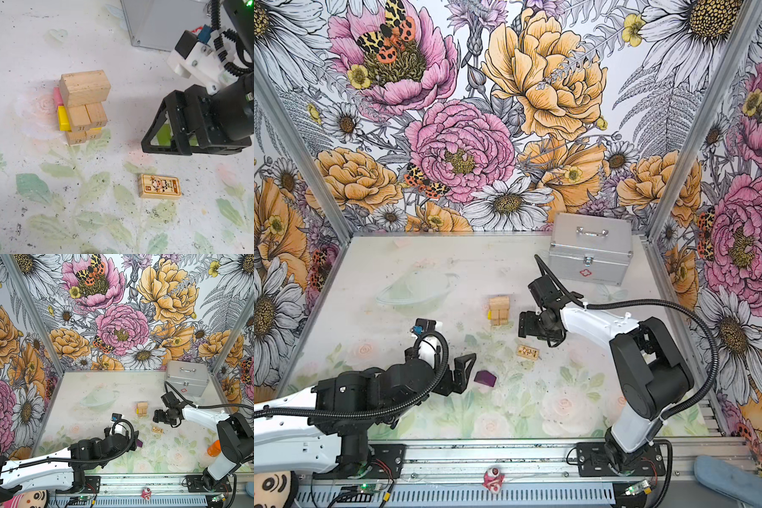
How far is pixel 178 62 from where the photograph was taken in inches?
13.04

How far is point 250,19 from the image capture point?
221 millimetres

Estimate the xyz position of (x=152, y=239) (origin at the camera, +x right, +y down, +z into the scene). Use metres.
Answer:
(0.034, 0.138, 0.319)

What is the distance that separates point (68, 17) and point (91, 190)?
0.343m

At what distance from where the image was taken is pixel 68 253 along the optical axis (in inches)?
10.97

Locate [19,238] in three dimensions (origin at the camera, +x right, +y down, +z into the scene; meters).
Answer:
(-0.121, 0.118, 0.271)

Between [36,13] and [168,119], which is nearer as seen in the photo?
[168,119]

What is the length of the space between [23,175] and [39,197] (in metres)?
0.035

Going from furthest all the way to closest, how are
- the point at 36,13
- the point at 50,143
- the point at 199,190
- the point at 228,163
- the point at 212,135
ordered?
the point at 36,13, the point at 228,163, the point at 199,190, the point at 50,143, the point at 212,135

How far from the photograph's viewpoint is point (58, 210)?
301 mm

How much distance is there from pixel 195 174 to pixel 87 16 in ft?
1.200

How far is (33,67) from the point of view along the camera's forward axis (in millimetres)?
415

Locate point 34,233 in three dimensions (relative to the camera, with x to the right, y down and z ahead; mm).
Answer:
(-107, 115, 279)

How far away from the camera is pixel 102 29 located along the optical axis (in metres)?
0.529

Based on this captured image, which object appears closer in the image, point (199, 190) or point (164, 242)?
point (164, 242)

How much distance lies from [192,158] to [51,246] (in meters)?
0.255

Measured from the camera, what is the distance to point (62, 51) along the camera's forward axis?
0.457m

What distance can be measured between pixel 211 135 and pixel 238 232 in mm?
190

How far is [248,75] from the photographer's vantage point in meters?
0.262

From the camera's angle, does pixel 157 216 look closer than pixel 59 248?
No

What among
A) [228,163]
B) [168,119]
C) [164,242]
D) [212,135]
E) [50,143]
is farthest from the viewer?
[228,163]

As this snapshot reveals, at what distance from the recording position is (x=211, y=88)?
0.293 m

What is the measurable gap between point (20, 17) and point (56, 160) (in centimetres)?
27.8
